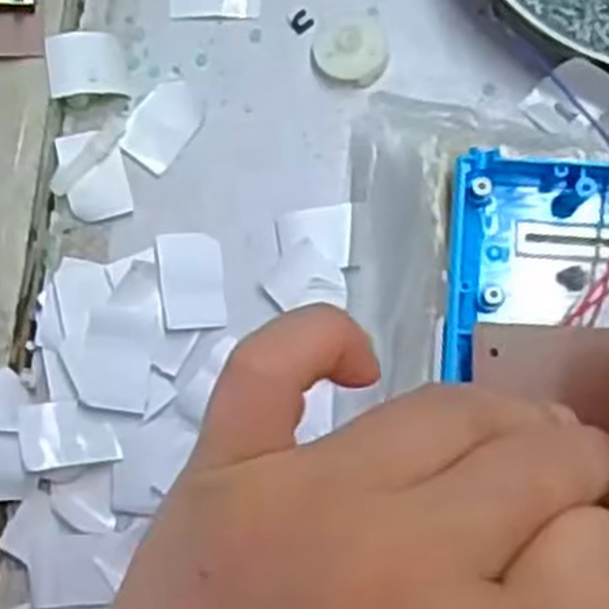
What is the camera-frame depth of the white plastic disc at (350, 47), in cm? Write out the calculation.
Edge pixels: (310, 52), (389, 52)
Physical span parallel to the image plane ≈ 2.5 cm
Span in the image = 389 - 310 = 79 px
Focal length ≈ 960 px
Distance from the camera = focal length × physical span / span in the image = 960 × 2.5 / 79 = 30.4 cm
